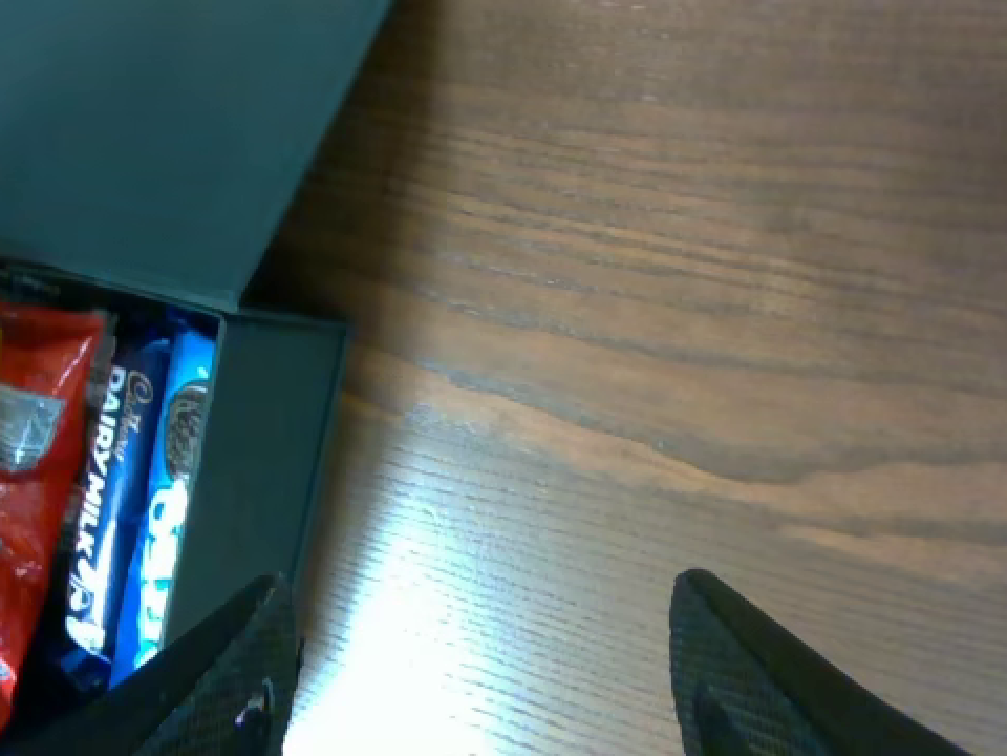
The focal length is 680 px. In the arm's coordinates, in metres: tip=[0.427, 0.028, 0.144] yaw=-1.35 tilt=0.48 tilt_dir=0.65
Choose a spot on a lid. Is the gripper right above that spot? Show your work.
Lid: at (76, 135)
Spot straight below the gripper: (565, 472)
Offset right in the picture ≈ -0.151 m
Offset up in the picture ≈ 0.111 m
Picture right, in the arm's axes = (cos(yaw), sin(yaw)) = (cos(-1.35), sin(-1.35)) = (0.219, -0.976)
Picture up, in the arm's axes = (-sin(yaw), cos(yaw)) = (0.976, 0.219)
Move = offset right × picture right + offset up × picture up = -0.151 × (0.219, -0.976) + 0.111 × (0.976, 0.219) = (0.075, 0.172) m
Target = tip + move = (0.427, 0.028) + (0.075, 0.172) = (0.502, 0.200) m
Distance to move = √(0.075² + 0.172²) = 0.188 m
Lined up (within 0.02 m)? 0.188 ≥ 0.02, so no
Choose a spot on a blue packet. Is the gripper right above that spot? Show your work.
Blue packet: at (114, 481)
Spot straight below the gripper: (565, 472)
Offset right in the picture ≈ -0.160 m
Offset up in the picture ≈ -0.005 m
Picture right, in the arm's axes = (cos(yaw), sin(yaw)) = (cos(-1.35), sin(-1.35)) = (0.219, -0.976)
Picture up, in the arm's axes = (-sin(yaw), cos(yaw)) = (0.976, 0.219)
Move = offset right × picture right + offset up × picture up = -0.160 × (0.219, -0.976) + (-0.005) × (0.976, 0.219) = (-0.040, 0.155) m
Target = tip + move = (0.427, 0.028) + (-0.040, 0.155) = (0.387, 0.183) m
Distance to move = √((-0.040)² + 0.155²) = 0.160 m
Lined up (within 0.02 m)? 0.160 ≥ 0.02, so no
